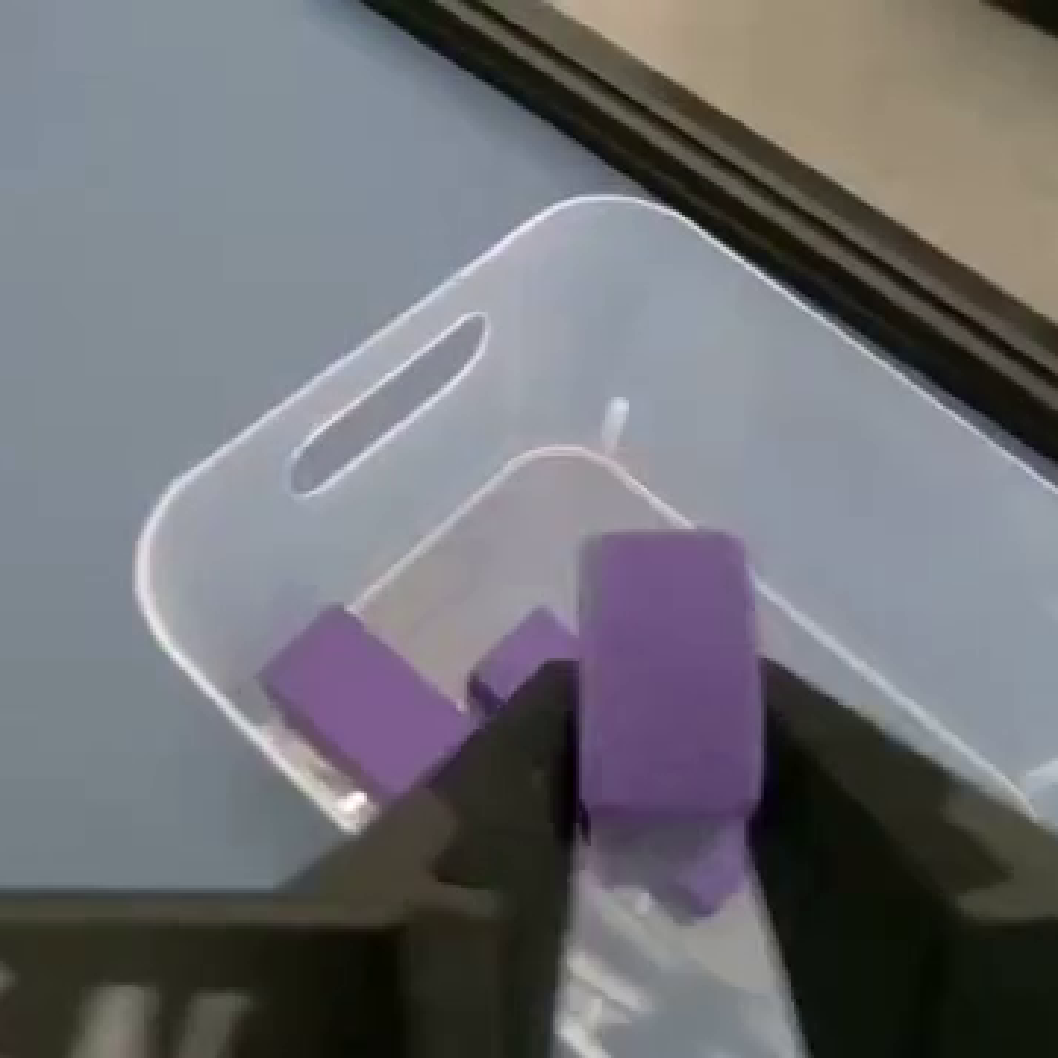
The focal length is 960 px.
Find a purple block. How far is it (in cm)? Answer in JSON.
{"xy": [362, 706], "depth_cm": 20.7}
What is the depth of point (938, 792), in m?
0.07
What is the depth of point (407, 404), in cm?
21.7
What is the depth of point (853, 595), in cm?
25.0
